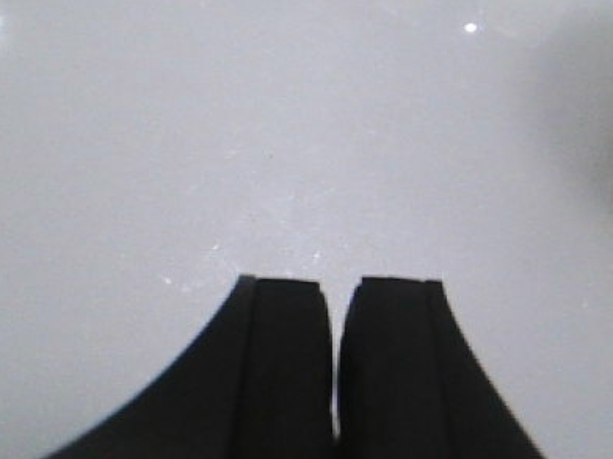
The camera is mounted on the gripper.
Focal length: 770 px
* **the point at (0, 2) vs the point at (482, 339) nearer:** point at (482, 339)
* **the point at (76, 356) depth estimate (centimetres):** 35.9
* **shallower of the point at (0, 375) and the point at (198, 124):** point at (0, 375)
